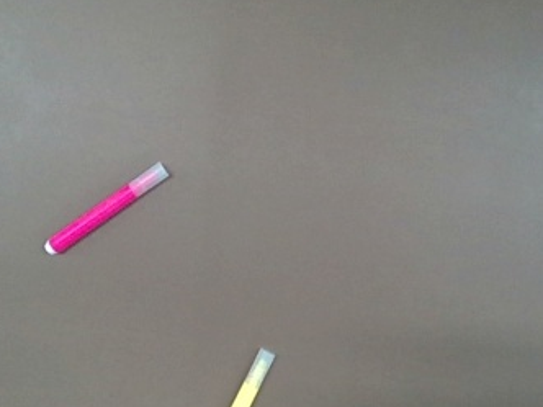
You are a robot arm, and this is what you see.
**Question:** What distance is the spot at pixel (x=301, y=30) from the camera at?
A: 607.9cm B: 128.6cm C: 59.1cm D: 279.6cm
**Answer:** C: 59.1cm

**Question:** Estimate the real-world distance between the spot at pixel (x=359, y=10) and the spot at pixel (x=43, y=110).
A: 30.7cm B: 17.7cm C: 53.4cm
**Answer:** A: 30.7cm

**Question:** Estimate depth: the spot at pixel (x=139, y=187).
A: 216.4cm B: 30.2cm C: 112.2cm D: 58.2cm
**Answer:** D: 58.2cm

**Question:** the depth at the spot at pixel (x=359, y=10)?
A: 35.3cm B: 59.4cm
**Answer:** B: 59.4cm

